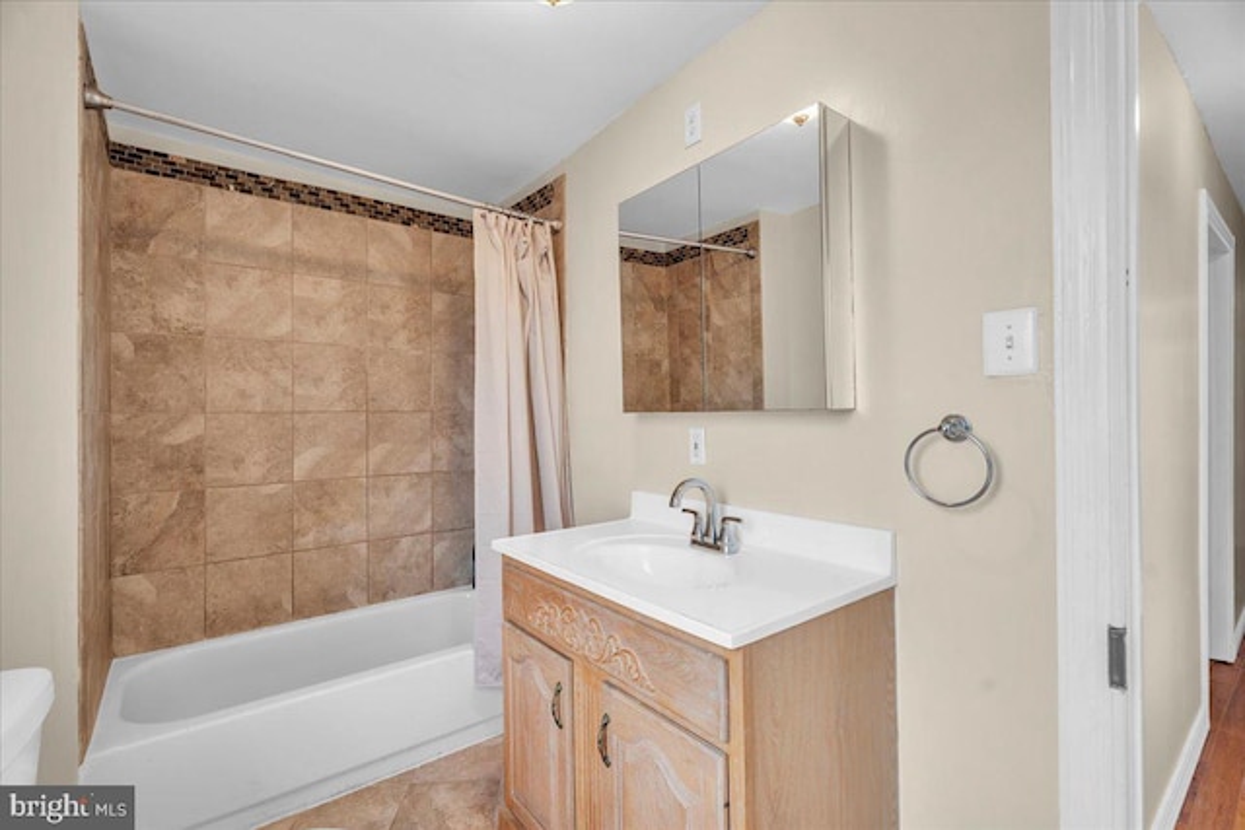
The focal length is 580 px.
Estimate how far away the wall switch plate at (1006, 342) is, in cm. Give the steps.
Opposite edges: (1010, 309), (1010, 376)
Physical size ≈ 12.2 cm
Apparent size = 376 - 309 = 67 px
Depth = focal length × physical size / apparent size = 580 × 12.2 / 67 = 105.6 cm
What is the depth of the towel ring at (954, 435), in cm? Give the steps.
Opposite edges: (924, 429), (974, 504)
Physical size ≈ 17.5 cm
Apparent size = √((974 - 924)² + (504 - 429)²) = 90 px
Depth = focal length × physical size / apparent size = 580 × 17.5 / 90 = 112.8 cm
